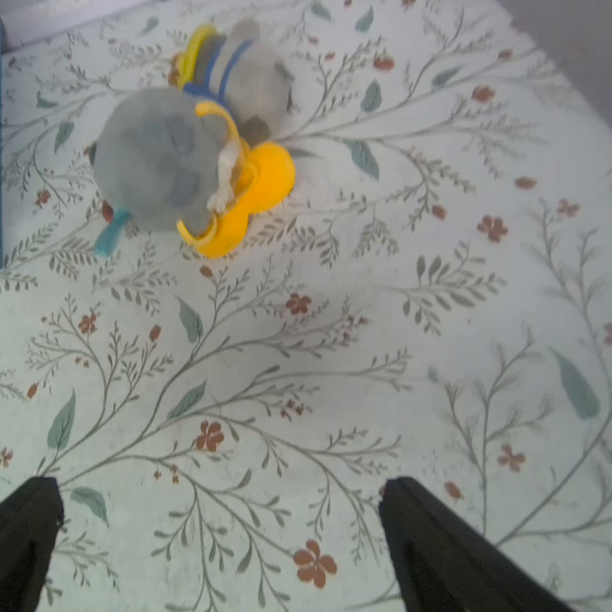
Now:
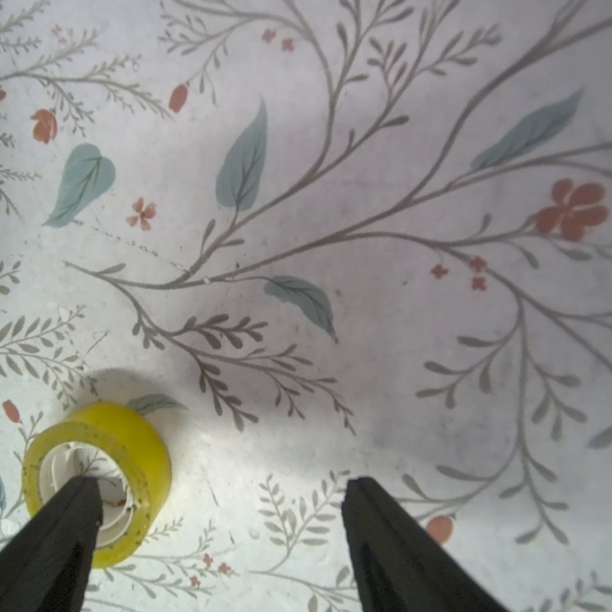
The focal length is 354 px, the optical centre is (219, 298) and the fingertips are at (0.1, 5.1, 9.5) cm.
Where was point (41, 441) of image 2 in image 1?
out of view
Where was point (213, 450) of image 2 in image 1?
out of view
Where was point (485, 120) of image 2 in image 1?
[170, 395]
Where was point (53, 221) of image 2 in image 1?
out of view
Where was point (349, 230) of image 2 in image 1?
[113, 456]
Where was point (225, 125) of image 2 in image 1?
[54, 404]
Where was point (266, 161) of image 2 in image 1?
[74, 421]
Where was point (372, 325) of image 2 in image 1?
[127, 512]
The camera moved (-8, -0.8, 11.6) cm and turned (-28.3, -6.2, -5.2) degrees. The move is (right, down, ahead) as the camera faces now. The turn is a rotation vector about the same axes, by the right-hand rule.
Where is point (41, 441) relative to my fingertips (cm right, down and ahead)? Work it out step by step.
Match in image 1: out of view, so can't triangulate
Depth by eye: about 12.5 cm
Right of the camera: about -6.3 cm
Down from the camera: about 4.7 cm
From the fingertips = (right, down, depth) - fingertips = (-6.3, 4.7, 12.5) - (0.1, 5.1, 9.5) = (-6.4, -0.4, 3.0) cm
Would the fingertips close on that exact spot? no
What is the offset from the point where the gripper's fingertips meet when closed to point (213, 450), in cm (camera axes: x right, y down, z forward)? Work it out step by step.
Match in image 1: out of view, so can't triangulate
Depth by eye: about 12.6 cm
Right of the camera: about -0.2 cm
Down from the camera: about 5.0 cm
From the fingertips = (right, down, depth) - fingertips = (-0.2, 5.0, 12.6) - (0.1, 5.1, 9.5) = (-0.3, -0.1, 3.1) cm
Would the fingertips close on that exact spot? no
